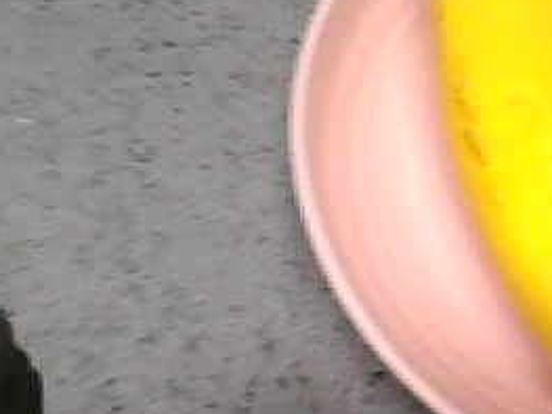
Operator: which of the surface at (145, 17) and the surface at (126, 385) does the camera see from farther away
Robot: The surface at (145, 17) is deeper.
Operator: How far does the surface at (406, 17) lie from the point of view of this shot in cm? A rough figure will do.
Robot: Approximately 29 cm.
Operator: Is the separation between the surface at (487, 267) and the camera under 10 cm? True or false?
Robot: False
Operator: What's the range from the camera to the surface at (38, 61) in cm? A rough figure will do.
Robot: 30 cm from the camera.
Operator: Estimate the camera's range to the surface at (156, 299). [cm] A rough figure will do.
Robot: The surface at (156, 299) sits about 27 cm away.
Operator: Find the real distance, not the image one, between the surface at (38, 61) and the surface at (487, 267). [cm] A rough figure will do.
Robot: approx 14 cm
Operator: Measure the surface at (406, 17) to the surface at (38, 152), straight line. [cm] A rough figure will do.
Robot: approx 11 cm
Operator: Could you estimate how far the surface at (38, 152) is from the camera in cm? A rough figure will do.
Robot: It's about 29 cm away.
